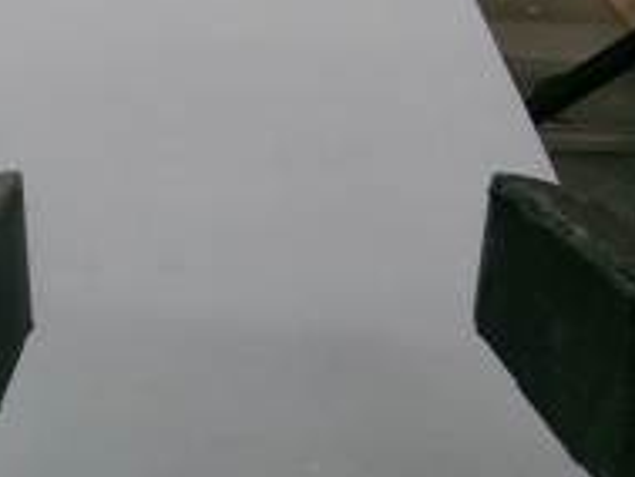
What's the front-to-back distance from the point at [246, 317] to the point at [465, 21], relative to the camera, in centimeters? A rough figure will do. 11 centimetres.
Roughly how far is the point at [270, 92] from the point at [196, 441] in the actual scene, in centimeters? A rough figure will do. 13 centimetres.
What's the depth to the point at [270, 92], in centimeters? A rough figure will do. 24 centimetres.
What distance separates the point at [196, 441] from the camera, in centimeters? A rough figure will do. 15 centimetres.
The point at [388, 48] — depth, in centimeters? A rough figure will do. 26 centimetres.
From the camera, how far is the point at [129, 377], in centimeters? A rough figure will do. 16 centimetres.
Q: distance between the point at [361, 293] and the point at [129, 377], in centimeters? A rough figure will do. 6 centimetres.
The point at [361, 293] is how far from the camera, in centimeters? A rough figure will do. 18 centimetres.
